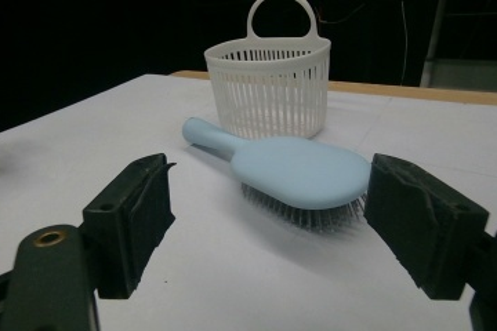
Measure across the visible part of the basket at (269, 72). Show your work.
Physical size ≈ 12.0 cm
Edges: (209, 69), (327, 69)
Apparent size = 327 - 209 = 118 px
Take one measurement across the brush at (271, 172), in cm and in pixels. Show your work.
Physical size ≈ 5.7 cm
Edges: (263, 204), (280, 137)
Apparent size = √((280 - 263)² + (204 - 137)²) = 69 px
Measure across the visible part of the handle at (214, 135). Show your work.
Physical size ≈ 2.3 cm
Edges: (209, 147), (218, 127)
Apparent size = √((218 - 209)² + (147 - 127)²) = 22 px
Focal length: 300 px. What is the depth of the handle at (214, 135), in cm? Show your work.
Depth = focal length × physical size / apparent size = 300 × 2.3 / 22 = 31.4 cm
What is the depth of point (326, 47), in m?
0.28
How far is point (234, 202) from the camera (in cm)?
25.4
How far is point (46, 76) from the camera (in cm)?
75.2
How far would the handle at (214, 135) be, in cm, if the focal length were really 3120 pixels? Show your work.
Depth = focal length × physical size / apparent size = 3120 × 2.3 / 22 = 326.2 cm
